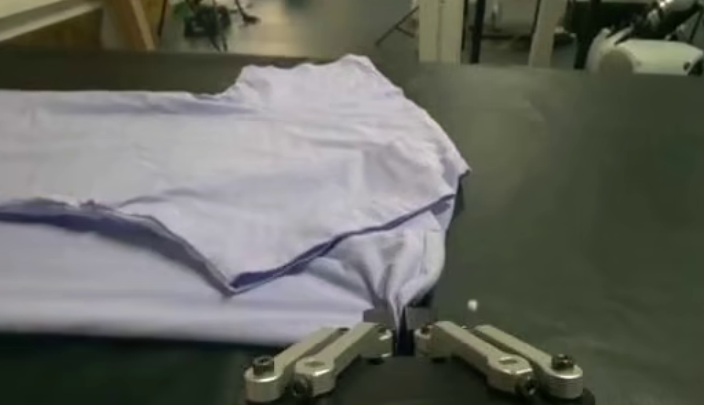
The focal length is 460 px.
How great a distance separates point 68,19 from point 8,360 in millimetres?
1131

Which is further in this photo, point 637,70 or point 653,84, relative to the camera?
point 637,70

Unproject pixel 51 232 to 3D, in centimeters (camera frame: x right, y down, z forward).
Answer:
(-18.3, 1.8, 28.5)

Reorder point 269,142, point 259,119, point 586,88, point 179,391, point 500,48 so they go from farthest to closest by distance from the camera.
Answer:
point 500,48, point 586,88, point 259,119, point 269,142, point 179,391

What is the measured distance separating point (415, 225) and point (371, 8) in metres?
4.27

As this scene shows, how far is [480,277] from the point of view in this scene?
255 millimetres

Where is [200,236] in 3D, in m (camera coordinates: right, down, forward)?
(-0.090, 0.020, 0.275)

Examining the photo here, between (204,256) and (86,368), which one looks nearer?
(86,368)

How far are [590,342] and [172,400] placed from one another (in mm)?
198

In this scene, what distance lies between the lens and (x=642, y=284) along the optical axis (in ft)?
0.80

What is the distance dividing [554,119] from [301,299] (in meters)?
0.30

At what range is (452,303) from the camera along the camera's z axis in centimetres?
24.4

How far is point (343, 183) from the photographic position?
0.30 m

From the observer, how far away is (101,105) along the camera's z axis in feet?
1.46

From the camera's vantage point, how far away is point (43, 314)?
0.25 m

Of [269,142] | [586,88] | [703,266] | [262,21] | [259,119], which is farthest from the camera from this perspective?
[262,21]

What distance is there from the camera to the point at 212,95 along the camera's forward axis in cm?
48.2

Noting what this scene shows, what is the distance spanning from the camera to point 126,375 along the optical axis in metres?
0.21

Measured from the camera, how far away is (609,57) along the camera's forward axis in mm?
2341

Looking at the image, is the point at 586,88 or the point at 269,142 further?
the point at 586,88

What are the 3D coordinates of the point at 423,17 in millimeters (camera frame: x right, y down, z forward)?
(185, -476, 1159)

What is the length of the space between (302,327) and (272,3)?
4.71 meters

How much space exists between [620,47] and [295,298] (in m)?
2.64
